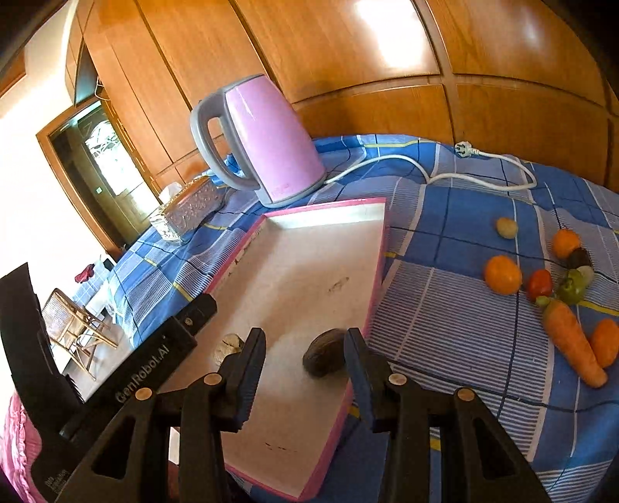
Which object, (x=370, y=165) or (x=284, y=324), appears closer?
(x=284, y=324)

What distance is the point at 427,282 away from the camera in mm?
202

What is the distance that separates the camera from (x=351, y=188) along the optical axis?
1.183 ft

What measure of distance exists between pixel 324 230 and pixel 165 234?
428mm

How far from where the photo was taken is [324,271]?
0.257 m

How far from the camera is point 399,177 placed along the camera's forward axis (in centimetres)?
31.9

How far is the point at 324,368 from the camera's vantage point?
15.8cm

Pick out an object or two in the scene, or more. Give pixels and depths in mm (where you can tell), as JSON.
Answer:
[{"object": "tray", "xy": [309, 271], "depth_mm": 265}, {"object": "white cable", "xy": [455, 176]}, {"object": "dark brown fruit", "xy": [325, 357], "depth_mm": 157}, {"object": "carrot", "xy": [574, 343]}]

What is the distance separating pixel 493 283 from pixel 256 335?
193 mm

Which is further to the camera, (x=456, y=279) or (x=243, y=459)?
(x=456, y=279)

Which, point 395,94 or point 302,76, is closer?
point 395,94

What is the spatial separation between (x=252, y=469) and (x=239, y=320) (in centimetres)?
15.7

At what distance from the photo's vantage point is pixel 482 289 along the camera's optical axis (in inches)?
6.77

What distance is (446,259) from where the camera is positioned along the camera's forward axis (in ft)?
0.691

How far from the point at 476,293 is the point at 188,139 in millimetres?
1006

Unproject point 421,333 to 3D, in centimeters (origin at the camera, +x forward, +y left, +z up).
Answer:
(16.9, -9.4, -5.1)

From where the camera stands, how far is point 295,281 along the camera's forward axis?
0.864 ft

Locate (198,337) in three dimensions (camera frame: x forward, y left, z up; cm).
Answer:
(24.9, 12.2, -7.9)
